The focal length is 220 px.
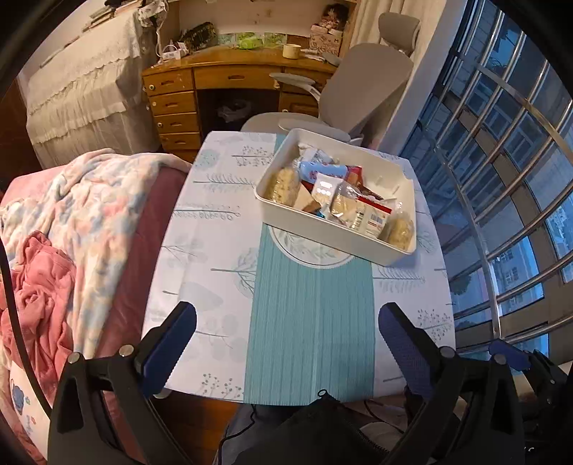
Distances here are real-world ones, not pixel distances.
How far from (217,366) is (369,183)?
536 millimetres

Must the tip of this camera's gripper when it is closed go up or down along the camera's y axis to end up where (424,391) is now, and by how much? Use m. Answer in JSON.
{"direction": "down", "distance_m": 0.023}

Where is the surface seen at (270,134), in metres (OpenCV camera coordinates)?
(-0.045, -0.316, 0.589)

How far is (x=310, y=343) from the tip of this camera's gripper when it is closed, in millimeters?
257

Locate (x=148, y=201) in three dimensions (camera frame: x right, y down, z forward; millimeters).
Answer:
(-429, -128, 585)

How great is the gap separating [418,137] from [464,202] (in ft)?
1.48

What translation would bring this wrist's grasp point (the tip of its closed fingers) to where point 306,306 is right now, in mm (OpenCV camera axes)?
(37, 77, 245)

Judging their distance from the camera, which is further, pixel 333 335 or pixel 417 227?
pixel 417 227

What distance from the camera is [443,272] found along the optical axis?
0.44 m

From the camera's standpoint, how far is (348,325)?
366mm

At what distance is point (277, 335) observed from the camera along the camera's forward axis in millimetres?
347

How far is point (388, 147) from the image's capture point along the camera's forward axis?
27.20 inches

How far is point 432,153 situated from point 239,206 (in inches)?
28.59

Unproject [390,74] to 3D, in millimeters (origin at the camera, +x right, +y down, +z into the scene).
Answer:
(340, -544, 494)

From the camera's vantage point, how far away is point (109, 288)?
1.438 feet

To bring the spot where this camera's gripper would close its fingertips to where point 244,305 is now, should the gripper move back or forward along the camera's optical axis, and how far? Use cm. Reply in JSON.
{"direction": "forward", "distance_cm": 23.4}

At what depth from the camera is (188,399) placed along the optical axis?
2.547 feet

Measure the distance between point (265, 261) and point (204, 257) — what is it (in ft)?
0.39

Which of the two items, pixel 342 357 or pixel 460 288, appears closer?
pixel 342 357

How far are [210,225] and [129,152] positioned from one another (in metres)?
1.34

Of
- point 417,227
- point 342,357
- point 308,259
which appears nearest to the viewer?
point 342,357

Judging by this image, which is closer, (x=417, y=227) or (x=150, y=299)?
(x=150, y=299)

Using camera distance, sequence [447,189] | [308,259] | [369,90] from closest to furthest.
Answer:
[308,259], [369,90], [447,189]

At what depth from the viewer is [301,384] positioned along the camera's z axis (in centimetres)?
31.0

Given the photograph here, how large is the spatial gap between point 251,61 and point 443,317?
1.27 metres

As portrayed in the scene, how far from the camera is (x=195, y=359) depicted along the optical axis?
12.17 inches

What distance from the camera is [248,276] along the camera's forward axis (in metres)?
0.39
